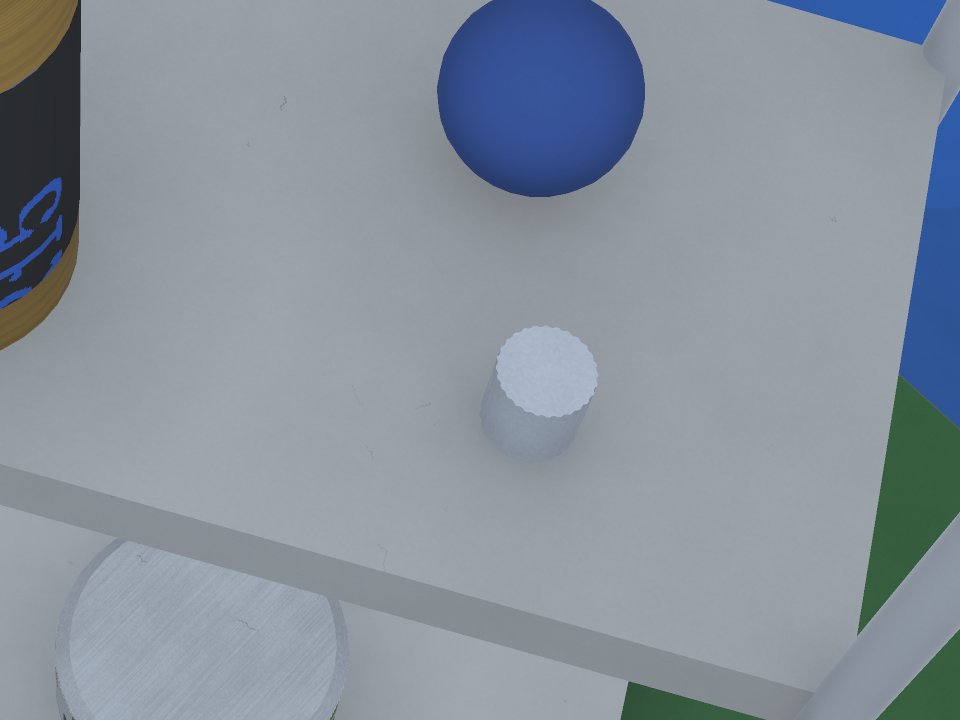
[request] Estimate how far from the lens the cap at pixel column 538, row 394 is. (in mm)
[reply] 405 mm
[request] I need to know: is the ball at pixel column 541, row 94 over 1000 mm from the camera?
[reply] No
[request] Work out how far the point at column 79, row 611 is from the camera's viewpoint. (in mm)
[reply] 656 mm
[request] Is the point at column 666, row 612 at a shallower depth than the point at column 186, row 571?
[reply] Yes
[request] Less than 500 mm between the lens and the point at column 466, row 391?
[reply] Yes
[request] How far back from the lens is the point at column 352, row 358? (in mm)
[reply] 424 mm
